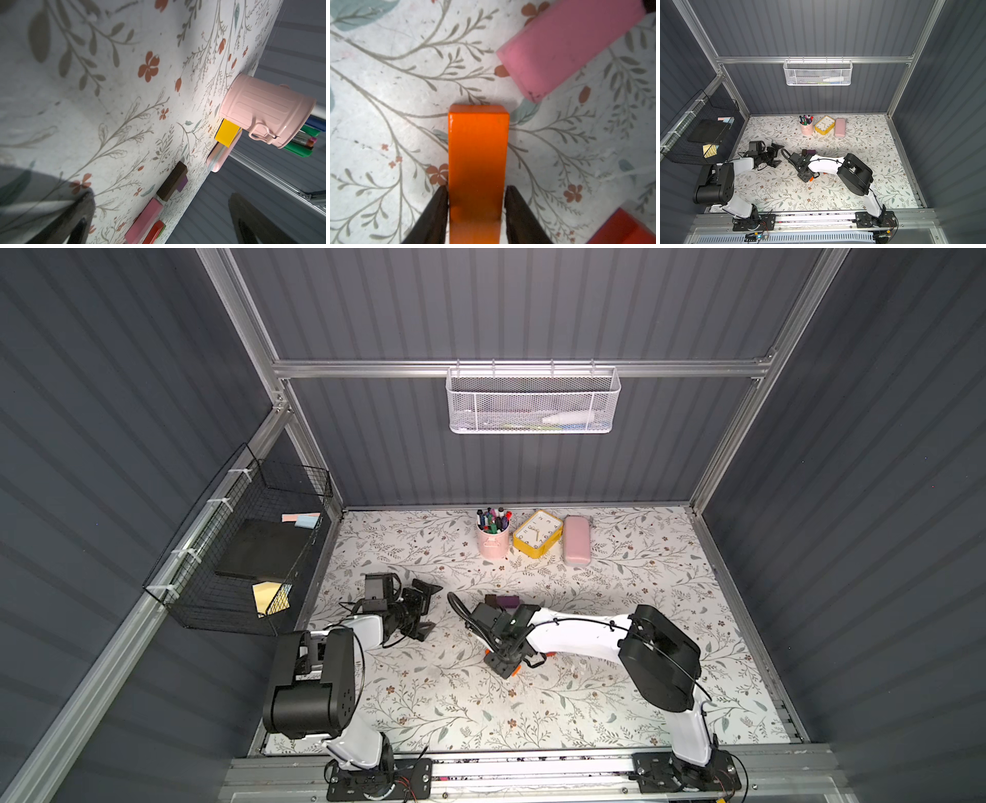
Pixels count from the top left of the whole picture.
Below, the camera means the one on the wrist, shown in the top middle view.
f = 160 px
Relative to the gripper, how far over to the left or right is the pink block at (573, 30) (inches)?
Right: 1.6 inches
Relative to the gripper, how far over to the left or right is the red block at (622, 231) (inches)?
Right: 3.7 inches
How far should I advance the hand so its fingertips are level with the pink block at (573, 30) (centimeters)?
About 1.3 centimeters
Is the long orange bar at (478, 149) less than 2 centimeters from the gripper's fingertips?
No
